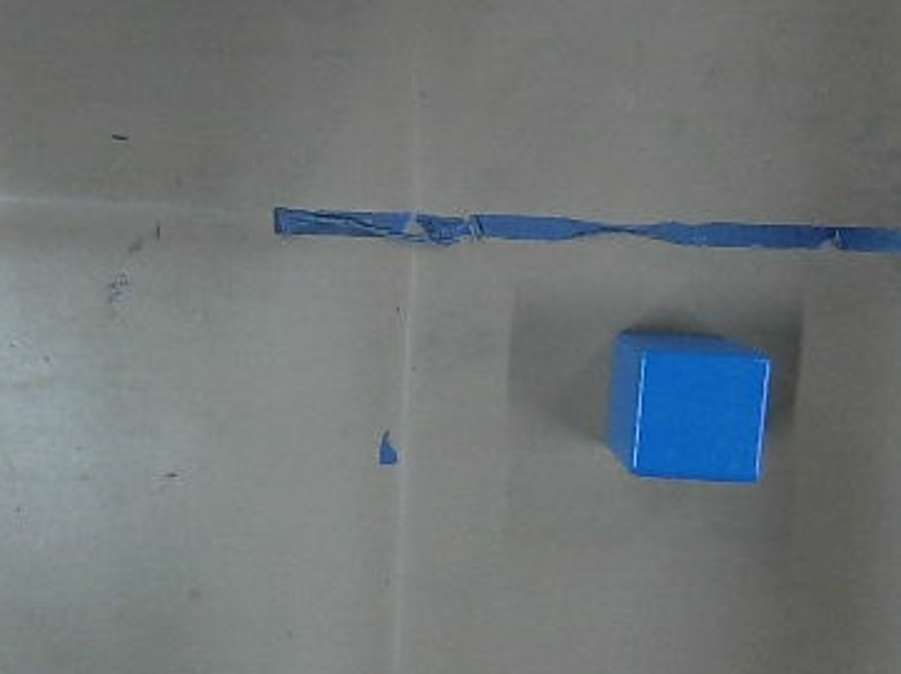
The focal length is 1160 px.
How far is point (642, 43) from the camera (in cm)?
47.1
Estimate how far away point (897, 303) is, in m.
0.483
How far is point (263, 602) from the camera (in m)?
0.501
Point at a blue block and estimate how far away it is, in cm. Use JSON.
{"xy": [690, 395], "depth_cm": 43.6}
